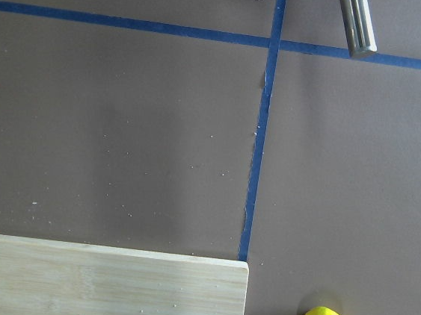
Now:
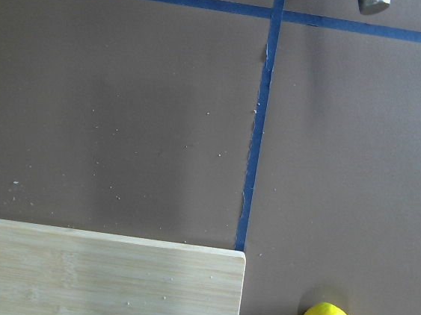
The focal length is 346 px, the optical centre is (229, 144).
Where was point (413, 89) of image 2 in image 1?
[402, 110]
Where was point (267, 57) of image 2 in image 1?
[266, 83]
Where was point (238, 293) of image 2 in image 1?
[241, 300]
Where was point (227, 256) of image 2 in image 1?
[232, 267]
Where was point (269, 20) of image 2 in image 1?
[267, 49]
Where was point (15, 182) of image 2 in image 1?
[34, 203]
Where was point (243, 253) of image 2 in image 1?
[246, 263]
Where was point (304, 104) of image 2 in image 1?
[301, 126]
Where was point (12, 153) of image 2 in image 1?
[30, 176]
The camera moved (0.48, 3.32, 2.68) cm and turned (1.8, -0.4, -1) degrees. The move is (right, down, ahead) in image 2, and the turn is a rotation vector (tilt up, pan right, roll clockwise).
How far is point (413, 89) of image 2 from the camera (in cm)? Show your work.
In image 1: (402, 110)
Lens distortion: small
With the camera's turn undone = (402, 110) rotated by (-1.8, 0.4, 1) degrees = (405, 124)
Disparity in y = 124 - 89 = 35 px
Pixels from centre = 124 - 144 = -20 px
Depth = (focal length * move down - pixels from centre * move ahead) / disparity = (346 * 3.32 - (-20) * 2.68) / 35 = (1148.72 - (-53.6)) / 35 = 1202.32 / 35 = 34.4 cm
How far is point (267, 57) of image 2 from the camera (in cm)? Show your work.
In image 1: (266, 83)
Lens distortion: small
With the camera's turn undone = (266, 83) rotated by (-1.8, 0.4, 1) degrees = (269, 95)
Disparity in y = 95 - 57 = 38 px
Pixels from centre = 95 - 144 = -49 px
Depth = (focal length * move down - pixels from centre * move ahead) / disparity = (346 * 3.32 - (-49) * 2.68) / 38 = (1148.72 - (-131.32)) / 38 = 1280.04 / 38 = 33.7 cm
